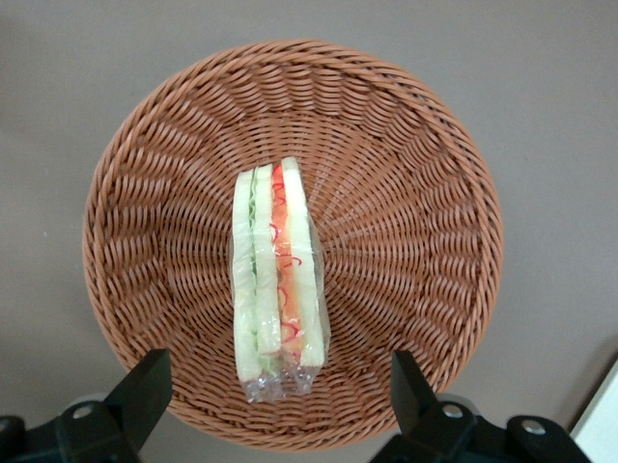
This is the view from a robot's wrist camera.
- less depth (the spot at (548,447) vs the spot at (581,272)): the spot at (548,447)
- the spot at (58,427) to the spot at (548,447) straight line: 12.4 cm
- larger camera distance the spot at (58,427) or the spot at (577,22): the spot at (577,22)
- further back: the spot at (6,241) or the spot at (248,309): the spot at (6,241)
